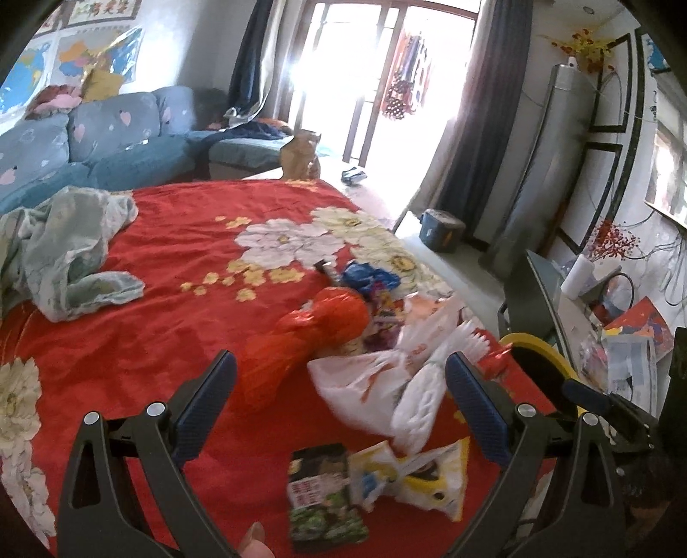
Q: Tell me the distance between the surface at (344, 120) and the yellow snack packet located at (421, 477).
A) 274.9cm
B) 158.1cm
C) 477.9cm
A: A
Q: Say the depth of the yellow snack packet located at (421, 477).
A) 25.4cm
B) 14.4cm
A: B
Q: Compute the depth of the red cloth located at (180, 266) in camera coordinates.
A) 13.9cm
B) 6.5cm
C) 29.9cm
D) 3.0cm
A: C
